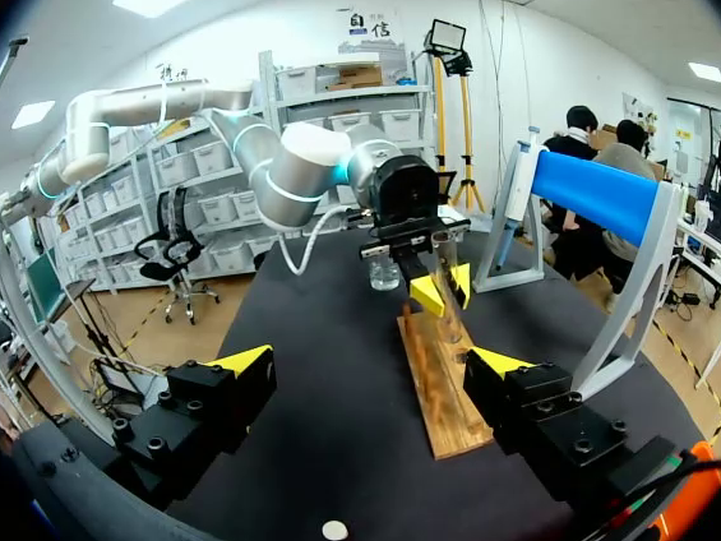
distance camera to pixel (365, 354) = 38.7 centimeters.
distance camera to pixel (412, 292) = 25.3 centimeters.
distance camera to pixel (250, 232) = 223.5 centimeters.
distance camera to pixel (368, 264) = 63.0 centimeters.
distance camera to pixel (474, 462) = 21.2 centimeters.
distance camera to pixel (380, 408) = 30.0 centimeters.
